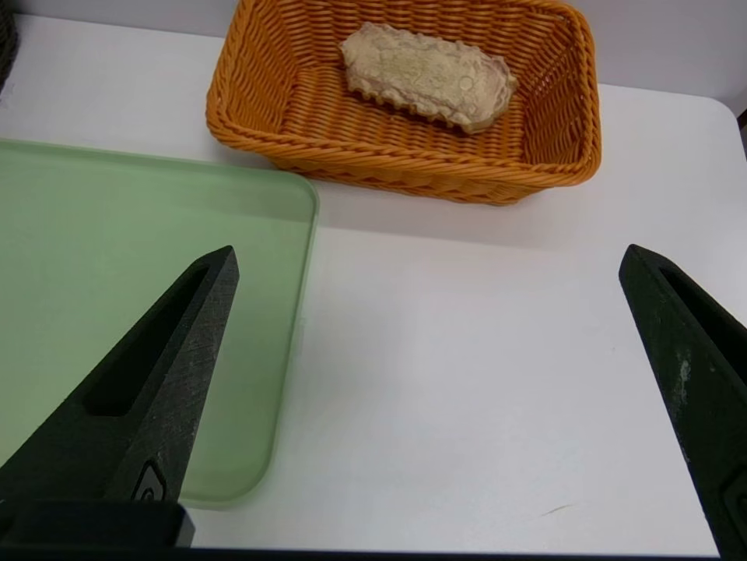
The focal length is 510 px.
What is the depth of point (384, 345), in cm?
39.2
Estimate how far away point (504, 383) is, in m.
0.384
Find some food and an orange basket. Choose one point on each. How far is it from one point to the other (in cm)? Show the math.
Food: at (429, 75), depth ~ 43.6 cm
Orange basket: at (284, 111), depth ~ 46.9 cm
Gap in the image plane ~ 13.4 cm
Depth gap = 46.9 - 43.6 = 3.3 cm
Straight-line distance = sqrt(gap in the image plane**2 + depth gap**2) = sqrt(13.4**2 + 3.3**2) = 13.8 cm
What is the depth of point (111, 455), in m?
0.066
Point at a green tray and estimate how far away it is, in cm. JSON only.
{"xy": [56, 232], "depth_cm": 41.4}
